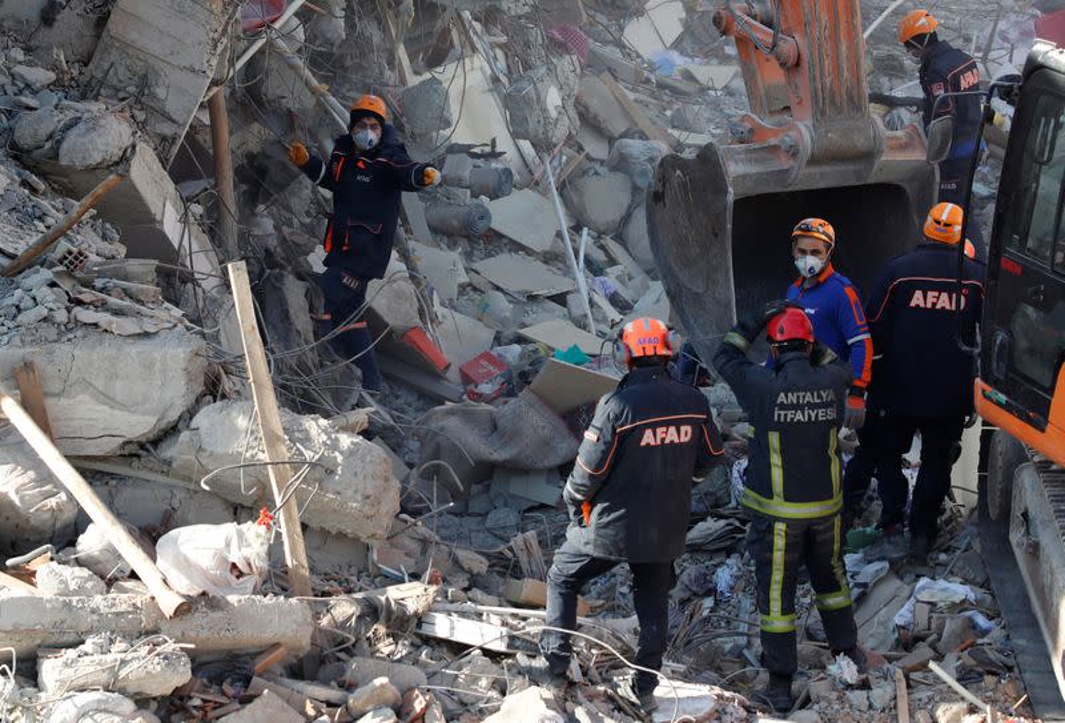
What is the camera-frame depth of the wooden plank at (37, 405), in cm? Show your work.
Opposite edges: (33, 361), (51, 439)
True span parallel to the image plane ≈ 32.5 cm
Span in the image = √((51 - 33)² + (439 - 361)²) = 80 px
Focal length ≈ 2500 px
Distance from the camera = focal length × true span / span in the image = 2500 × 32.5 / 80 = 1015.6 cm
